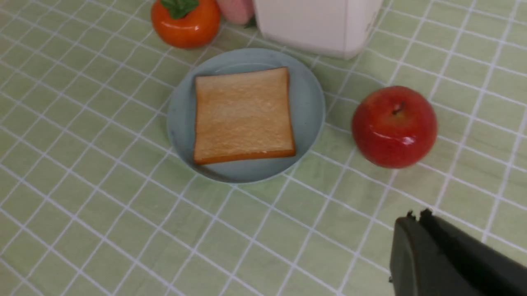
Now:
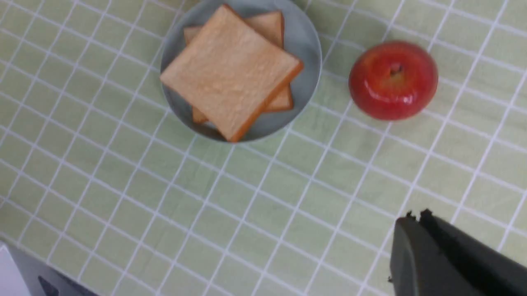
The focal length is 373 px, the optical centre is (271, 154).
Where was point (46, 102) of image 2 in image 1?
[45, 139]
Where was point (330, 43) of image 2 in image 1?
[332, 99]
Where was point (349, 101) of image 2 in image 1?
[351, 150]
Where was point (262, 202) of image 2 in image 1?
[257, 254]
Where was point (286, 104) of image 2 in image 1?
[288, 148]
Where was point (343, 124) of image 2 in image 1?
[346, 174]
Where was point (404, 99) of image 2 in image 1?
[407, 139]
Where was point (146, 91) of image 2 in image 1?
[150, 133]
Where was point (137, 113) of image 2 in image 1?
[136, 154]
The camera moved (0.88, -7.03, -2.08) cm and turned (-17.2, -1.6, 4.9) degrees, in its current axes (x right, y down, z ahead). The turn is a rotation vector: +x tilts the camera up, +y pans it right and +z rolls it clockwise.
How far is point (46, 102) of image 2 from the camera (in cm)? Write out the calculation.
In image 1: (45, 139)
Lens distortion: small
Corrected for the turn = (45, 139) rotated by (17.2, 1.6, -4.9) degrees = (43, 44)
Parallax in y = 44 − 102 = -58 px
Pixels from centre = 44 − 154 = -110 px
Depth = (focal length × move down − pixels from centre × move ahead) / parallax = (373 × (-7.03) − (-110) × (-2.08)) / (-58) = (-2622.19 − 228.8) / (-58) = -2850.99 / (-58) = 49.2 cm
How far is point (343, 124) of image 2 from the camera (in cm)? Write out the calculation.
In image 1: (346, 174)
Lens distortion: small
Corrected for the turn = (346, 174) rotated by (17.2, 1.6, -4.9) degrees = (356, 53)
Parallax in y = 53 − 124 = -71 px
Pixels from centre = 53 − 154 = -101 px
Depth = (focal length × move down − pixels from centre × move ahead) / parallax = (373 × (-7.03) − (-101) × (-2.08)) / (-71) = (-2622.19 − 210.08) / (-71) = -2832.27 / (-71) = 39.9 cm
